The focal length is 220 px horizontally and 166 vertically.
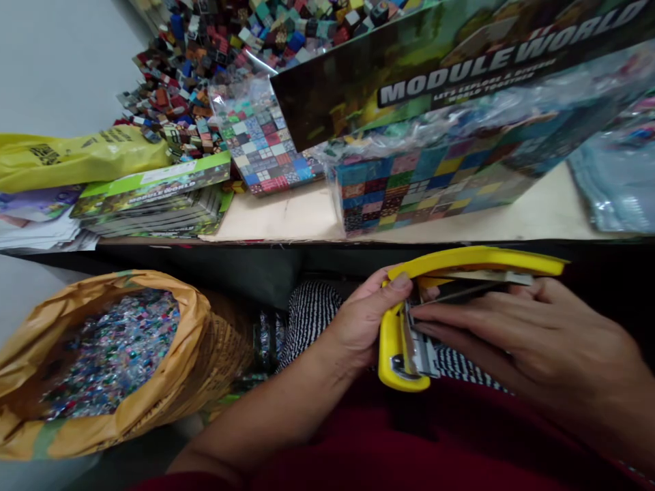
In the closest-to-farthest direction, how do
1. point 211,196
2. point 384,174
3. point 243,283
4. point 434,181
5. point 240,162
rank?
point 384,174
point 434,181
point 240,162
point 211,196
point 243,283

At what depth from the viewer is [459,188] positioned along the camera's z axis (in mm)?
250

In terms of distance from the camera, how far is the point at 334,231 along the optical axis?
31.0 cm

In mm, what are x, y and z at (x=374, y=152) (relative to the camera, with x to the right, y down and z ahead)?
(32, -88, 167)

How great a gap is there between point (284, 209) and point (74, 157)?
1.319 ft

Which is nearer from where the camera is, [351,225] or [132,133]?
[351,225]

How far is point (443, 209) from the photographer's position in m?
0.285

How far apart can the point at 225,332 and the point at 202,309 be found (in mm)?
228

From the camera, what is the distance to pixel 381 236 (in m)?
0.304

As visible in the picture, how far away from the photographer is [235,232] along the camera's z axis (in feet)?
1.067

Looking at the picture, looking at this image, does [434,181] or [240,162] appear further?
[240,162]

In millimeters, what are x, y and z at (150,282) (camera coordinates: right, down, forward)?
(-373, 105, 392)

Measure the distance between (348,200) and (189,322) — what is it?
39.4 centimetres

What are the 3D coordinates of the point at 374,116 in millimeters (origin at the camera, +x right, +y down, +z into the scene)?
(30, -115, 158)

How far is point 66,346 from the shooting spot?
403 millimetres

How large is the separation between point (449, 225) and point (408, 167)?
0.147m

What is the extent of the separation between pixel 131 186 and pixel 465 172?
49.2cm

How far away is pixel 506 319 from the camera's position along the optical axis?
0.146 meters

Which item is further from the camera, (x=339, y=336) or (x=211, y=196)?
(x=211, y=196)

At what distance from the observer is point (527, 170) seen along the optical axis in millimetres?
249

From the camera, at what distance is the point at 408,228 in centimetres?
30.6

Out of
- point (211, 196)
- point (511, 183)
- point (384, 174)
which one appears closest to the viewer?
point (384, 174)

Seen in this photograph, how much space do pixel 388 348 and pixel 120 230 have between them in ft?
1.630
